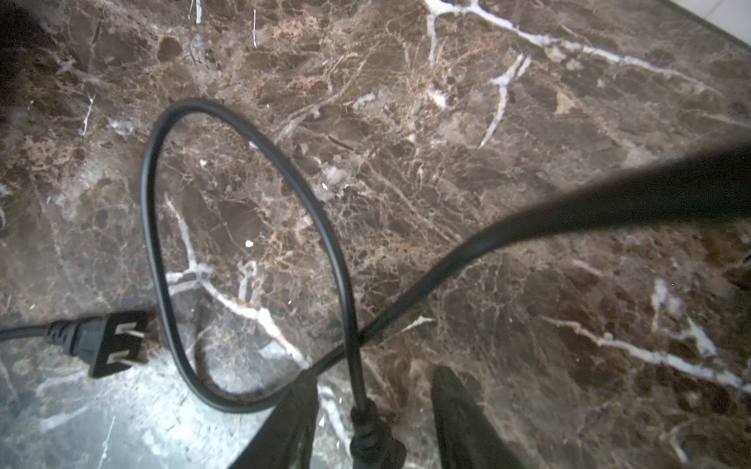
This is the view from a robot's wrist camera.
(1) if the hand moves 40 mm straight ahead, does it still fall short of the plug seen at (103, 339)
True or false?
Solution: false
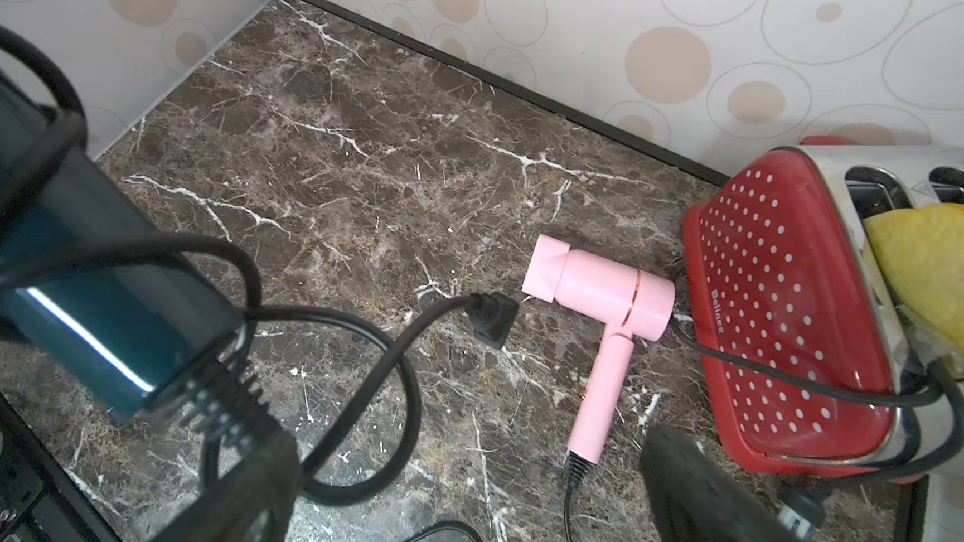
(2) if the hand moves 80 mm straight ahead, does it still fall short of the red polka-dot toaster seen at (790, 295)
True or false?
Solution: true
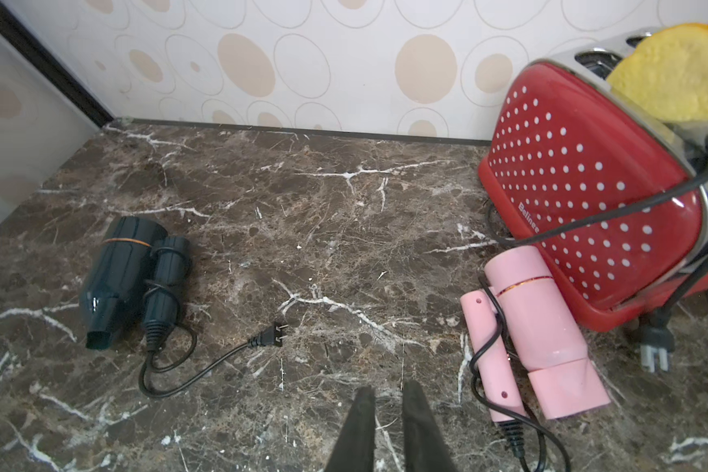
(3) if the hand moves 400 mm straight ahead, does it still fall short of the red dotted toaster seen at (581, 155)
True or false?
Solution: false
